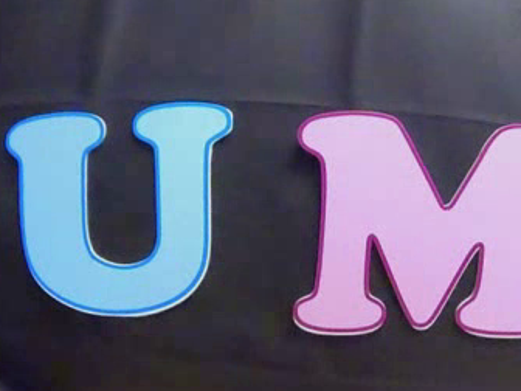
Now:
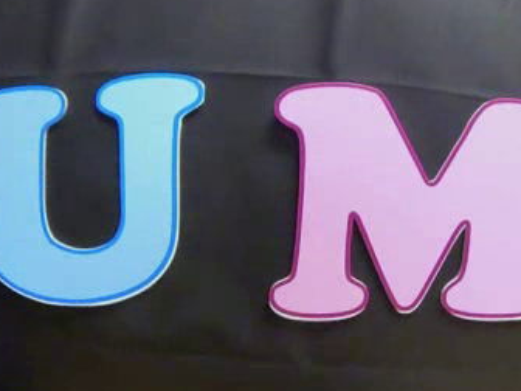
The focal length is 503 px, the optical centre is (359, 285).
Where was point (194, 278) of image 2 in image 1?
[224, 293]
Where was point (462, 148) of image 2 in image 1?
[477, 173]
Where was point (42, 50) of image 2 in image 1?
[80, 76]
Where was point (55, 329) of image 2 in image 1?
[94, 337]
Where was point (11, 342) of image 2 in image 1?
[54, 347]
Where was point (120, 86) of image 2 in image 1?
[155, 114]
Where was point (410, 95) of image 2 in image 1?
[427, 122]
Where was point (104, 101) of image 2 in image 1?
[141, 128]
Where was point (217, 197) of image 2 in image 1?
[246, 219]
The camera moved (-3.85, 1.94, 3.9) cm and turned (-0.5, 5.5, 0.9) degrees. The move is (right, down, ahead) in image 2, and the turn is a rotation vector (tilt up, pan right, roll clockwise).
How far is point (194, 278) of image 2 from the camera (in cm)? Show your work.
Match in image 1: (224, 293)
Lens distortion: too large to triangulate
Estimated depth ≈ 61.2 cm
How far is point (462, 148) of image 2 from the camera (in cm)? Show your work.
Match in image 1: (477, 173)
Lens distortion: too large to triangulate
Estimated depth ≈ 60.4 cm
